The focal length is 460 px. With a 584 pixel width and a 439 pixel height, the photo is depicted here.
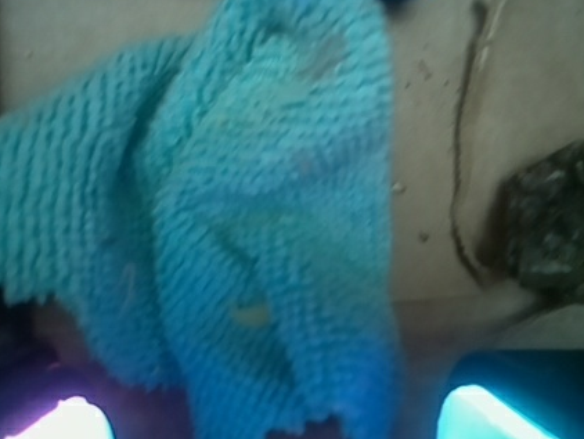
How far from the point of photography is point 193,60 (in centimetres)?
7.6

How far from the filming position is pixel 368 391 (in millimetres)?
75

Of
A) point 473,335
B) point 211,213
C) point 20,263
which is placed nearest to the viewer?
point 20,263

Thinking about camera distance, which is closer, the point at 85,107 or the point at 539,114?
the point at 85,107

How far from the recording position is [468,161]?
0.11 meters

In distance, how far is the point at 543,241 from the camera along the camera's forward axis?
0.09 m

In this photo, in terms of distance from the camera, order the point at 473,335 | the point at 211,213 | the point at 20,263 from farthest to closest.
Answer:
the point at 473,335 > the point at 211,213 > the point at 20,263

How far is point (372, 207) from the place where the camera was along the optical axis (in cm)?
8.5

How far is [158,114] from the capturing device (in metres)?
0.08

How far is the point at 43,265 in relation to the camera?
61mm

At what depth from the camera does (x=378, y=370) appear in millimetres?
77

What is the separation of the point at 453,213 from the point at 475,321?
27 millimetres

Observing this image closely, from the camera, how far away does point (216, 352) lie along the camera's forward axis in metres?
0.08

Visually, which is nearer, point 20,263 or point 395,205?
point 20,263

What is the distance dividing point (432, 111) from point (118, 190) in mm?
70

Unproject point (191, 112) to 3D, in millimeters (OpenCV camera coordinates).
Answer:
(-17, -19, 79)

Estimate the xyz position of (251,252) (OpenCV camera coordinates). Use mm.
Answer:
(-7, 6, 82)

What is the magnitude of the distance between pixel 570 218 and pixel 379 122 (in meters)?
0.05

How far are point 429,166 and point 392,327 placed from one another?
0.04 metres

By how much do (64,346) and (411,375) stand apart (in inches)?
3.21

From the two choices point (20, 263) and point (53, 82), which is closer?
point (20, 263)

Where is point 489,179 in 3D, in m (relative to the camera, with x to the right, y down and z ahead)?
(0.045, -0.009, 0.107)

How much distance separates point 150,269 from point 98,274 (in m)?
0.02
